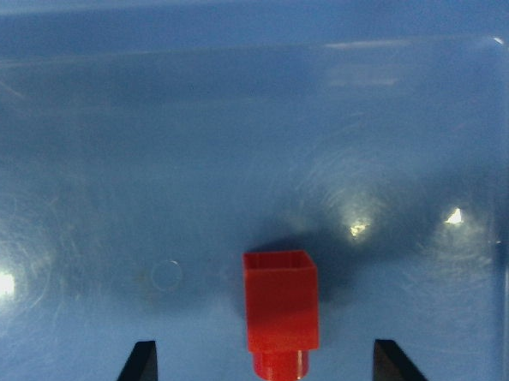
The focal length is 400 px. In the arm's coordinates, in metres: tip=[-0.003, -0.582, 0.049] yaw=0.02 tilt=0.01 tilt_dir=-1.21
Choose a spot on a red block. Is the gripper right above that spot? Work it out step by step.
Red block: pixel (281, 287)
Where the gripper would land: (265, 336)
Gap right in the image ≈ 0.007 m
Gap up in the image ≈ 0.022 m
Image right, in the arm's axes = (cos(yaw), sin(yaw)) = (cos(0.02), sin(0.02)) = (1.000, 0.020)
Image up, in the arm's axes = (-sin(yaw), cos(yaw)) = (-0.020, 1.000)
Move = gap right × image right + gap up × image up = 0.007 × (1.000, 0.020) + 0.022 × (-0.020, 1.000) = (0.007, 0.022) m
Target = tip + move = (-0.003, -0.582) + (0.007, 0.022) = (0.004, -0.560) m
Length of the move = √(0.007² + 0.022²) = 0.023 m
Lined up (within 0.02 m)? 0.023 ≥ 0.02, so no
